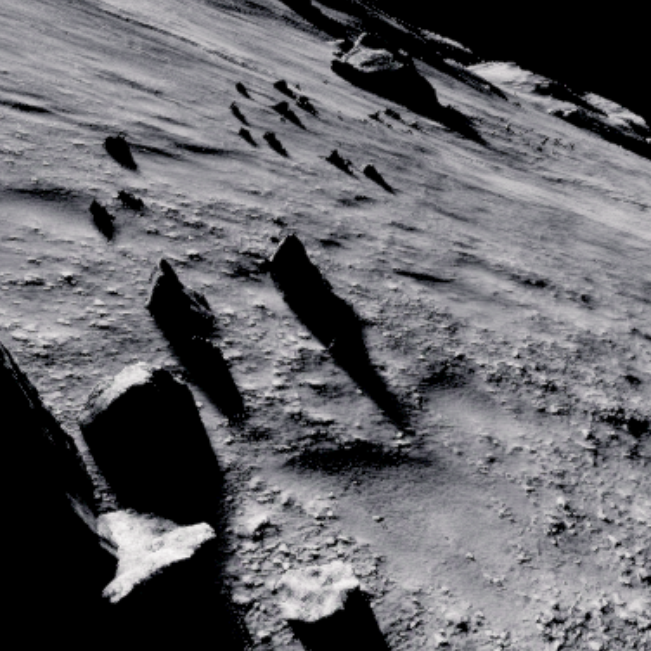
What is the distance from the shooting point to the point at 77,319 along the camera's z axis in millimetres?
3962

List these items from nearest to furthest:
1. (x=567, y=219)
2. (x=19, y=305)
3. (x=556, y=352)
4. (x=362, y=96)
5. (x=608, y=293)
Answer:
(x=19, y=305) < (x=556, y=352) < (x=608, y=293) < (x=567, y=219) < (x=362, y=96)

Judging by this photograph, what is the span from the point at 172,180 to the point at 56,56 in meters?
5.21

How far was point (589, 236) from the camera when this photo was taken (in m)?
14.4

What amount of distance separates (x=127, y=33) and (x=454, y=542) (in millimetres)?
16064

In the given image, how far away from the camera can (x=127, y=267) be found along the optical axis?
4.83 m

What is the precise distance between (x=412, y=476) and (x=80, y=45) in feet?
38.7

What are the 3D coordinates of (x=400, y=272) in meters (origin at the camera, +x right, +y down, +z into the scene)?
(0.98, -0.65, 7.07)

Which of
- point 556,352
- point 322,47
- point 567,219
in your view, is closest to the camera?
point 556,352

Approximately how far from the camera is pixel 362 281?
20.9ft

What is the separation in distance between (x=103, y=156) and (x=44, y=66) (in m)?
3.80

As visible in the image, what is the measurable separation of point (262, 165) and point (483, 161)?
14614 mm

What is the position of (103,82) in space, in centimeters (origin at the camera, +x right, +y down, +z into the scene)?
(-369, -404, 1001)

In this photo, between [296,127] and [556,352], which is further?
[296,127]

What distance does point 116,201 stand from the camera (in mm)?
5933

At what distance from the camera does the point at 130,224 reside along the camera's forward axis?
558 centimetres

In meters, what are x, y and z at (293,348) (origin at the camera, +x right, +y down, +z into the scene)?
(-0.25, 0.21, 4.57)

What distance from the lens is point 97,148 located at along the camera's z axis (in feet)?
23.4

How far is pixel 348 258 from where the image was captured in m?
6.85

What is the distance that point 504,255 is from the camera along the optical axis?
9.66 meters

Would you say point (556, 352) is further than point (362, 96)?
No

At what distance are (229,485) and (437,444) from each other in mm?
1705

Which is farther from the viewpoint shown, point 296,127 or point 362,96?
point 362,96
